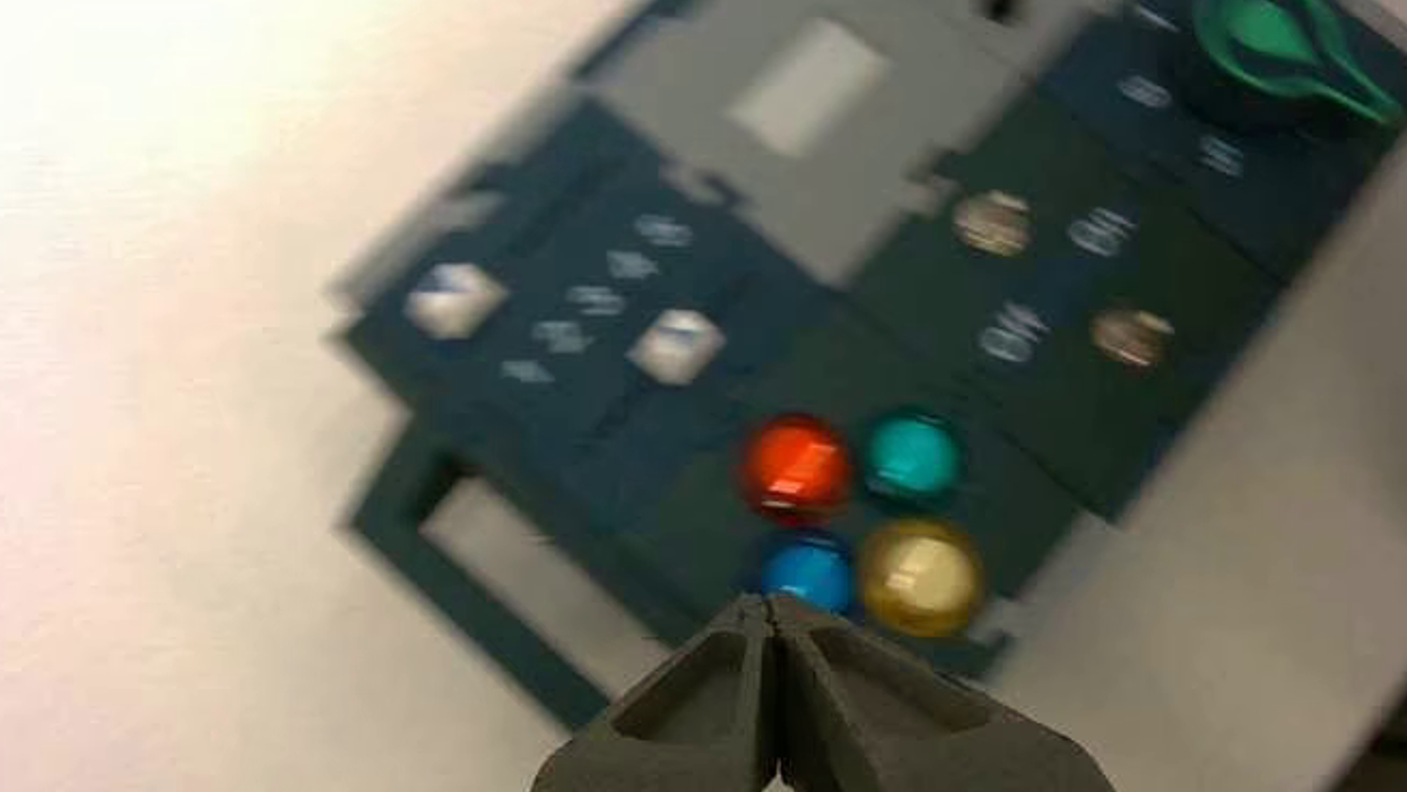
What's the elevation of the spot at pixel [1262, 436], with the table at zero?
0.000 m
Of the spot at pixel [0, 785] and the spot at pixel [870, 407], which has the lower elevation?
the spot at pixel [0, 785]
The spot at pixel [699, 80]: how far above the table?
0.086 m
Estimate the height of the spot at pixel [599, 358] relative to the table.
0.087 m
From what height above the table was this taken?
0.349 m
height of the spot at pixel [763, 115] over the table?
0.085 m
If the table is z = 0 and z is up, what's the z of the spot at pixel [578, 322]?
0.087 m
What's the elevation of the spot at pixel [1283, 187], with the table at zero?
0.086 m
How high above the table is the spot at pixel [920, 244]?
0.086 m
